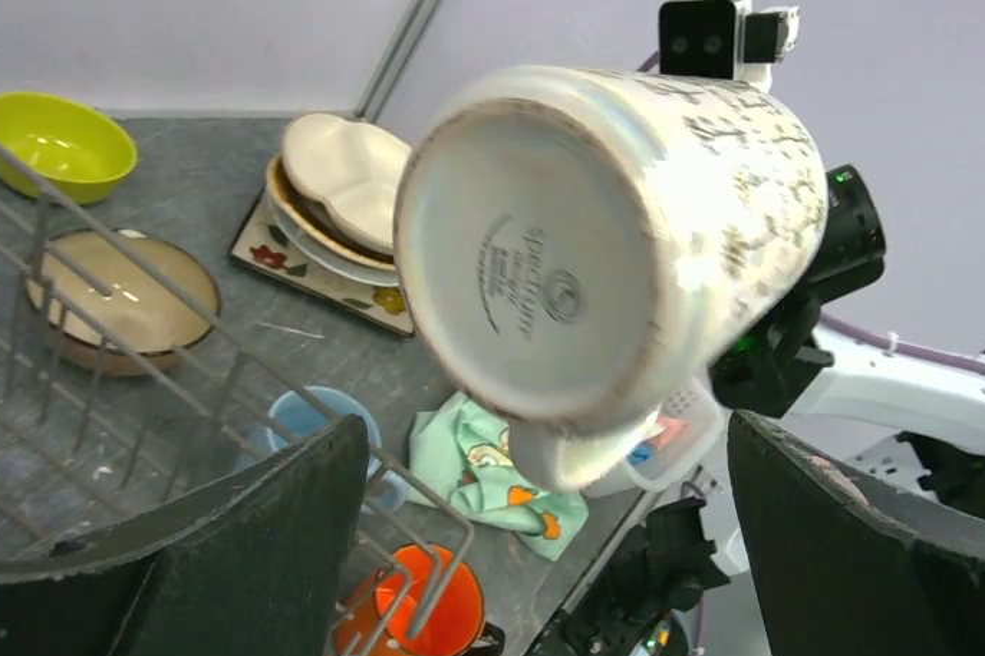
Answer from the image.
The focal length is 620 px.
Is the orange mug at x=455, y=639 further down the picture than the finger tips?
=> yes
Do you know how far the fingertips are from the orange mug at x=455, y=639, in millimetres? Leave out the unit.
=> 366
